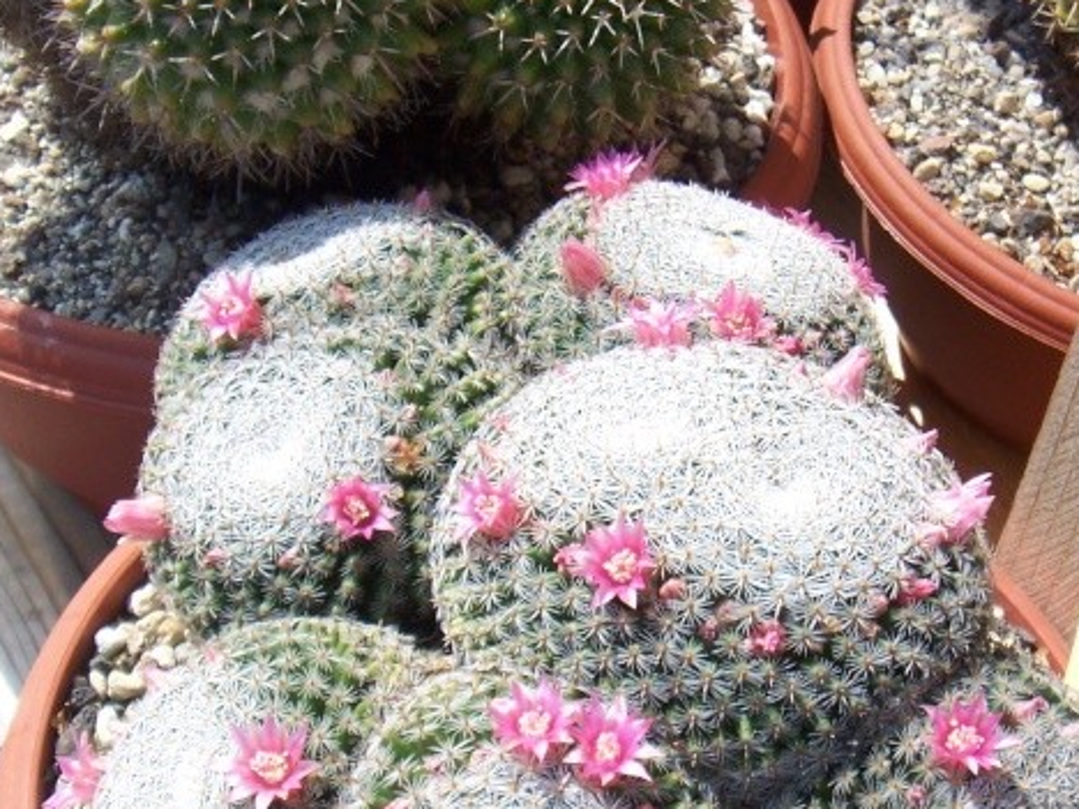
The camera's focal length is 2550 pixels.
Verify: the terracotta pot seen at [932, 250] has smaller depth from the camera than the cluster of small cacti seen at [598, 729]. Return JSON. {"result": false}
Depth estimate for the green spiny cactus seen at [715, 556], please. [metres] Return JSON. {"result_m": 0.373}
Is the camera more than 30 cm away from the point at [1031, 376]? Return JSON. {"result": true}
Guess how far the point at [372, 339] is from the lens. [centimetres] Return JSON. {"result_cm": 43.5}
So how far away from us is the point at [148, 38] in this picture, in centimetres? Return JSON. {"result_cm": 44.9}
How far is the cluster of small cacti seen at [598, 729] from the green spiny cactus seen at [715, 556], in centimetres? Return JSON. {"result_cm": 3.1}
